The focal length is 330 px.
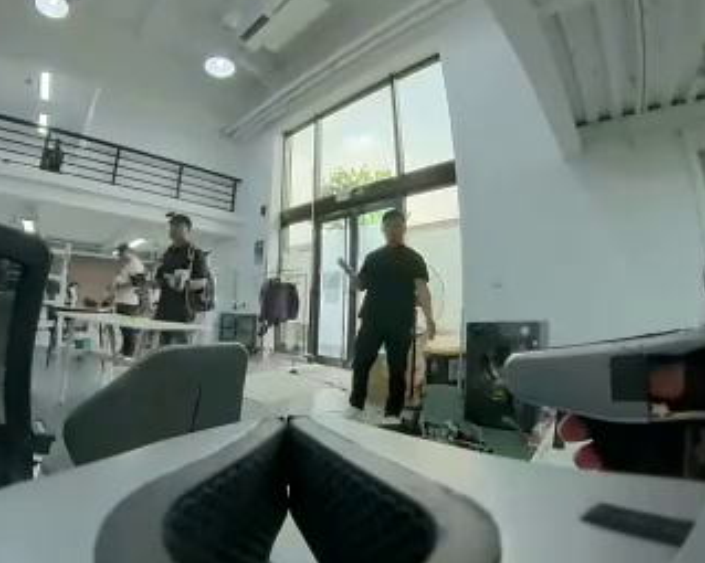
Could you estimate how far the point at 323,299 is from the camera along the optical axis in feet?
15.99

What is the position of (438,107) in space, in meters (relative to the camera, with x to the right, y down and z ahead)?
(1.180, -2.213, 4.029)

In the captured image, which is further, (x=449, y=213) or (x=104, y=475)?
(x=449, y=213)

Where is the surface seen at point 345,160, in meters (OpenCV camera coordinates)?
(-0.059, -1.823, 4.845)

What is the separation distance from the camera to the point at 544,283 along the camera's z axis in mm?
3121

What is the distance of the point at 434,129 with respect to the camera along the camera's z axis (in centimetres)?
405.7

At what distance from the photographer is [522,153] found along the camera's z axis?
10.639 feet

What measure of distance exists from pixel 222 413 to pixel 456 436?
6.102 ft

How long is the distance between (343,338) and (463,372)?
6.220 feet

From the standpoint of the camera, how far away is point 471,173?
3.56m

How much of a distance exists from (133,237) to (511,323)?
501.1 centimetres

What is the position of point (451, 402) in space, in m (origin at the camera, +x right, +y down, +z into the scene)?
(0.847, 1.009, 2.760)

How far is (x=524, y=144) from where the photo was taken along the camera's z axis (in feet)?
10.57

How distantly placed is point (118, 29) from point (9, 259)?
5606mm

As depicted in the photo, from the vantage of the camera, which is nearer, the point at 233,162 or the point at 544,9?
the point at 544,9

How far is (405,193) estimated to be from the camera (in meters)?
4.26

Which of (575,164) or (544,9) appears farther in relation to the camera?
(575,164)

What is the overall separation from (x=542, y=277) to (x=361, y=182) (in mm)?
2662

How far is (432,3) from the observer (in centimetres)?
329.6

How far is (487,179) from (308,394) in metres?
2.88

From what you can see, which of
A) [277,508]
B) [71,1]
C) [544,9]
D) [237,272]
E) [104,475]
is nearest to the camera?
[104,475]

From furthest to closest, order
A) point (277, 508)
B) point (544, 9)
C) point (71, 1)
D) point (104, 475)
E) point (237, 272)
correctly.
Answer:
point (237, 272), point (71, 1), point (544, 9), point (277, 508), point (104, 475)

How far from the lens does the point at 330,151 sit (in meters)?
5.02
